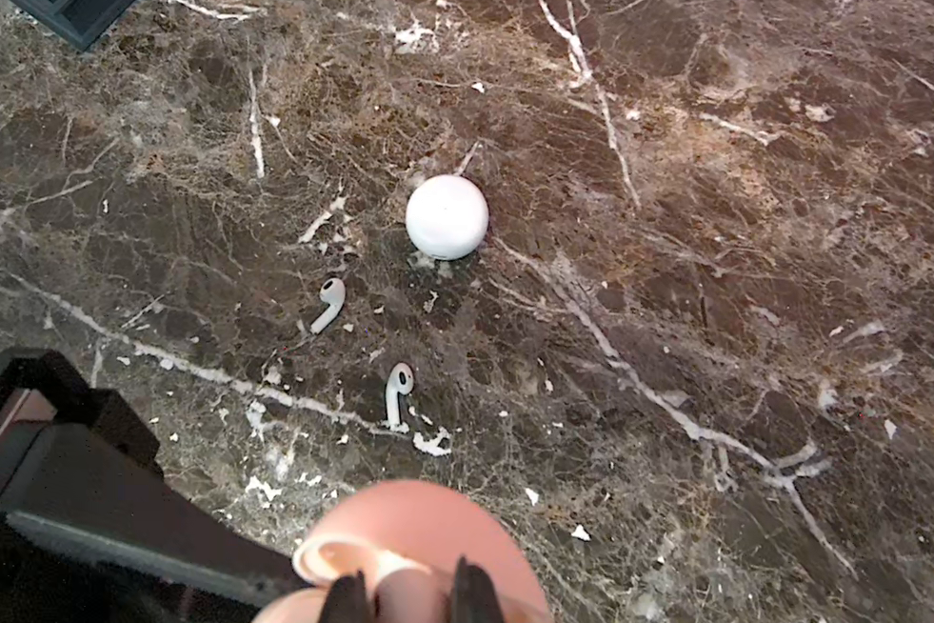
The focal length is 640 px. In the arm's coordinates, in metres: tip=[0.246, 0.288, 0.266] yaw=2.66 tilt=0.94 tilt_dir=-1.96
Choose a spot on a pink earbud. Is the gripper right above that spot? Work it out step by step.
Pink earbud: at (408, 622)
Where the gripper would land: (392, 605)
Error right in the picture ~ 0.003 m
Error up in the picture ~ -0.002 m
Picture right, in the arm's axes = (cos(yaw), sin(yaw)) = (cos(2.66), sin(2.66)) = (-0.886, 0.463)
Picture up, in the arm's axes = (-sin(yaw), cos(yaw)) = (-0.463, -0.886)
Move = error right * picture right + error up * picture up = 0.003 * (-0.886, 0.463) + (-0.002) * (-0.463, -0.886) = (-0.002, 0.003) m
Goal = tip + move = (0.246, 0.288) + (-0.002, 0.003) = (0.244, 0.291) m
Length of the move = sqrt((-0.002)**2 + 0.003**2) = 0.004 m
Lined up (within 0.02 m)? 0.004 < 0.02, so yes
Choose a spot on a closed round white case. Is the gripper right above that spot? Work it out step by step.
Closed round white case: at (447, 212)
Where the gripper would land: (392, 605)
Error right in the picture ~ 0.004 m
Error up in the picture ~ 0.185 m
Picture right, in the arm's axes = (cos(yaw), sin(yaw)) = (cos(2.66), sin(2.66)) = (-0.886, 0.463)
Picture up, in the arm's axes = (-sin(yaw), cos(yaw)) = (-0.463, -0.886)
Move = error right * picture right + error up * picture up = 0.004 * (-0.886, 0.463) + 0.185 * (-0.463, -0.886) = (-0.089, -0.162) m
Goal = tip + move = (0.246, 0.288) + (-0.089, -0.162) = (0.157, 0.126) m
Length of the move = sqrt((-0.089)**2 + (-0.162)**2) = 0.185 m
Lined up (within 0.02 m)? 0.185 >= 0.02, so no
